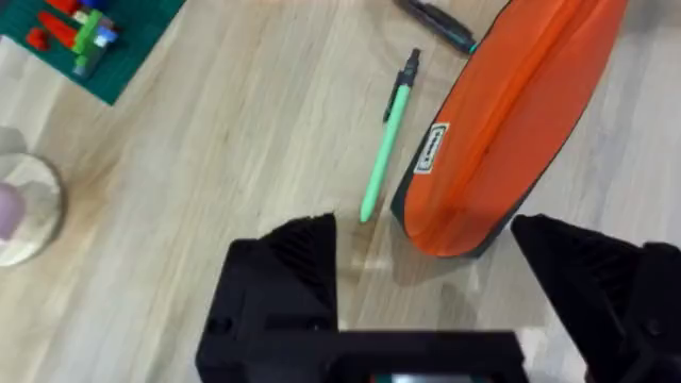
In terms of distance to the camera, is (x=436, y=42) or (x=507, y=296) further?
(x=436, y=42)

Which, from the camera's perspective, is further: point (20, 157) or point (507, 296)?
point (20, 157)

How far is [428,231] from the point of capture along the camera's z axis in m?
0.233

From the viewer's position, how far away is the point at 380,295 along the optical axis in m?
0.298

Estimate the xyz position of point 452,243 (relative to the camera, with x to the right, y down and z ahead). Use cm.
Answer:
(7.1, 2.9, 24.0)

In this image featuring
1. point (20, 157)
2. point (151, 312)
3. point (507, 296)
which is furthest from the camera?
point (20, 157)

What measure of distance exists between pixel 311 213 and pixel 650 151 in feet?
0.854

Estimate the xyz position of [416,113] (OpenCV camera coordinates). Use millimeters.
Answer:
(64, -67, 315)

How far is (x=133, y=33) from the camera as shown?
0.357 meters

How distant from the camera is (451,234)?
9.12 inches

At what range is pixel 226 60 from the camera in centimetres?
34.5

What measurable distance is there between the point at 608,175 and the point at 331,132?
0.700ft

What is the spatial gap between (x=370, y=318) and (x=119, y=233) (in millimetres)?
224

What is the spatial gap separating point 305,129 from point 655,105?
27.0 centimetres

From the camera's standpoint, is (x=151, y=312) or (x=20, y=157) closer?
(x=151, y=312)

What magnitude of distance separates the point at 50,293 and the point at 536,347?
39.3 cm

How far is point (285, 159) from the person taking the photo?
32.4 centimetres

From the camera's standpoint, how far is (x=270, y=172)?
324mm

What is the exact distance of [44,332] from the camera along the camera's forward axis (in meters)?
0.326

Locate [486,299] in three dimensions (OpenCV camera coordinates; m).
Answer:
(0.111, 0.077, 0.288)

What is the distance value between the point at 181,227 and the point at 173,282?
4.6cm

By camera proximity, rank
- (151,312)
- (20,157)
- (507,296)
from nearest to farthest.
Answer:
1. (507,296)
2. (151,312)
3. (20,157)

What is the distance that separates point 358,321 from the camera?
11.70 inches
